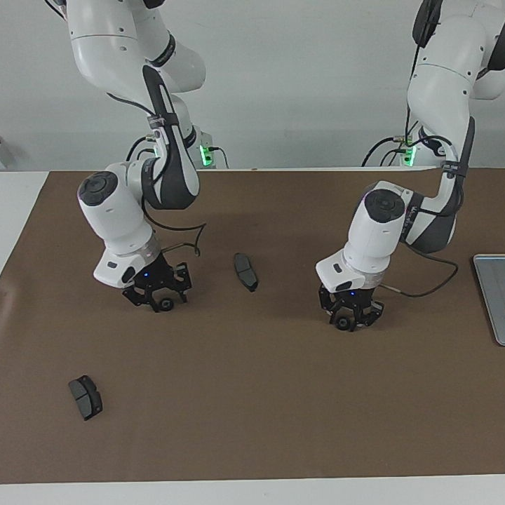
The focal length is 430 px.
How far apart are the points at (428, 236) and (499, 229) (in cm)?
45.8
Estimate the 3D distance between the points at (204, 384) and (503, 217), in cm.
85.7
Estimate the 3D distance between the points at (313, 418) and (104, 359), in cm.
45.1
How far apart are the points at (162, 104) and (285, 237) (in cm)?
45.0
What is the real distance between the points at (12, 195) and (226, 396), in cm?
83.4
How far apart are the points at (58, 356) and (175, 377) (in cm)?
25.6
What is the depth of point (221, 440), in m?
0.813
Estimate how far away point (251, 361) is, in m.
0.907
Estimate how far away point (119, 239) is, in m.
0.757
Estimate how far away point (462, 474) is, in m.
0.787
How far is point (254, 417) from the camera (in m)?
0.839
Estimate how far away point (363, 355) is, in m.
0.919
